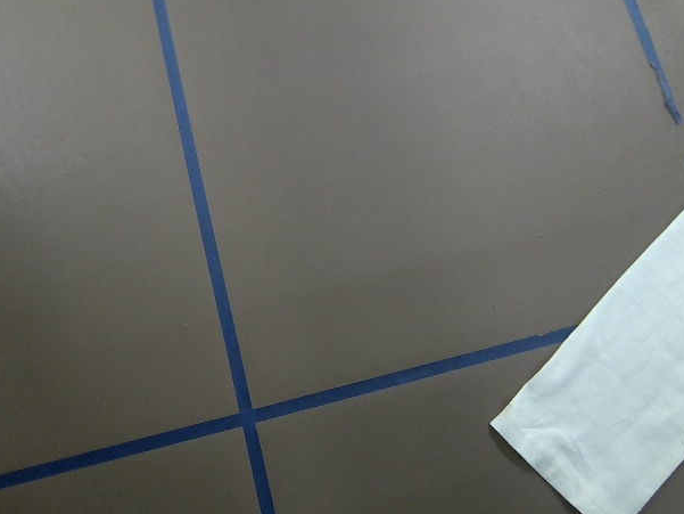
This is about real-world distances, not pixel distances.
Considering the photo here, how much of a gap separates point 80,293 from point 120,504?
15.9 centimetres

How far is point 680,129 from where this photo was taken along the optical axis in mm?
449

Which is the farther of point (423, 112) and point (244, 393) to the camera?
point (423, 112)

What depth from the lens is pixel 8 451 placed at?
0.382 m

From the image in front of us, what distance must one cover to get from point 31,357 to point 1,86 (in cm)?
22.5

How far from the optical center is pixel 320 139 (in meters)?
0.435

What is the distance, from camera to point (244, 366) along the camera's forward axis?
0.400 m

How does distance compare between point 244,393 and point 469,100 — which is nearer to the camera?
point 244,393

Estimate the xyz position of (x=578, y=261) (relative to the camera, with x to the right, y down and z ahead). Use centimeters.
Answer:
(18.9, 0.4, 42.5)

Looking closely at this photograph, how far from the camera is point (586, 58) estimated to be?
17.99 inches

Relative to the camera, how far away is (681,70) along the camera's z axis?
459mm

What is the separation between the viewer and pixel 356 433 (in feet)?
1.296

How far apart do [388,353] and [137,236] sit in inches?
8.54

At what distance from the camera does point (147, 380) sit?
39.5 centimetres

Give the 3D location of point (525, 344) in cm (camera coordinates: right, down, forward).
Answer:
(14.2, 6.8, 41.2)

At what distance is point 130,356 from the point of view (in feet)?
1.305

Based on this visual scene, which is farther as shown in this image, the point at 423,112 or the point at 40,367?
the point at 423,112

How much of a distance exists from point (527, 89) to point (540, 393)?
249mm

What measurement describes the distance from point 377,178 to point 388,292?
0.093 metres

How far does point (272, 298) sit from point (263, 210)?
7.1 cm

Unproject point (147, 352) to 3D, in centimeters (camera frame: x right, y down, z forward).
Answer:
(-14.8, 7.3, 39.9)
